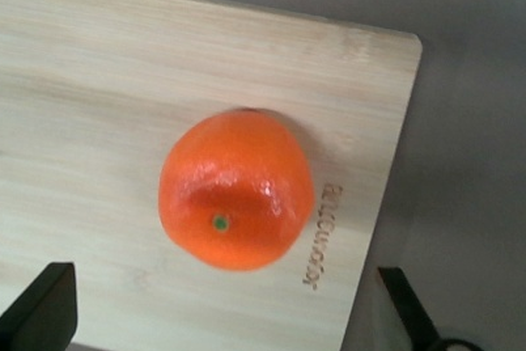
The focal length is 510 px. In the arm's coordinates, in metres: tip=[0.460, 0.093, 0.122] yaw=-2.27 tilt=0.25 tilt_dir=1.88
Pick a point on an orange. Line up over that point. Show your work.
Orange: pixel (234, 190)
Spot straight below the gripper: (253, 201)
Error right in the image ≈ -0.008 m
Error up in the image ≈ 0.005 m
Image right, in the arm's axes = (cos(yaw), sin(yaw)) = (cos(-2.27), sin(-2.27)) = (-0.644, -0.765)
Image up, in the arm's axes = (-sin(yaw), cos(yaw)) = (0.765, -0.644)
Move = error right × image right + error up × image up = -0.008 × (-0.644, -0.765) + 0.005 × (0.765, -0.644) = (0.009, 0.003) m
Target = tip + move = (0.460, 0.093) + (0.009, 0.003) = (0.469, 0.096) m
Distance to move = √(0.009² + 0.003²) = 0.009 m
Lined up before moving (within 0.02 m)? 0.009 < 0.02, so yes
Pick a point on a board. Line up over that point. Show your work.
Board: pixel (96, 98)
Spot straight below the gripper: (253, 201)
Error right in the image ≈ -0.092 m
Error up in the image ≈ 0.030 m
Image right, in the arm's axes = (cos(yaw), sin(yaw)) = (cos(-2.27), sin(-2.27)) = (-0.644, -0.765)
Image up, in the arm's axes = (-sin(yaw), cos(yaw)) = (0.765, -0.644)
Move = error right × image right + error up × image up = -0.092 × (-0.644, -0.765) + 0.030 × (0.765, -0.644) = (0.082, 0.051) m
Target = tip + move = (0.460, 0.093) + (0.082, 0.051) = (0.542, 0.144) m
Distance to move = √(0.082² + 0.051²) = 0.097 m
Lined up before moving (within 0.02 m)? 0.097 ≥ 0.02, so no
